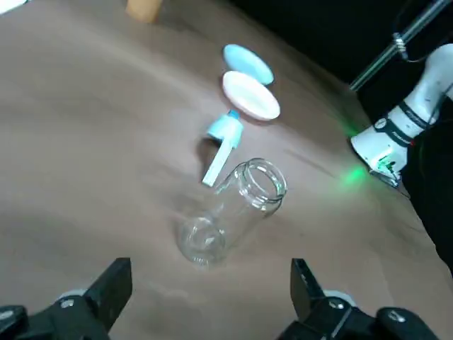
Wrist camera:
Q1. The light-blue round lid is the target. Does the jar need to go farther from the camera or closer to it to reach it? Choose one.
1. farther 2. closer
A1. 1

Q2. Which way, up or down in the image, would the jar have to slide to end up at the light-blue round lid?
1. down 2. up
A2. 2

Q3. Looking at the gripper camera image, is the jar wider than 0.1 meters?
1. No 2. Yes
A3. 1

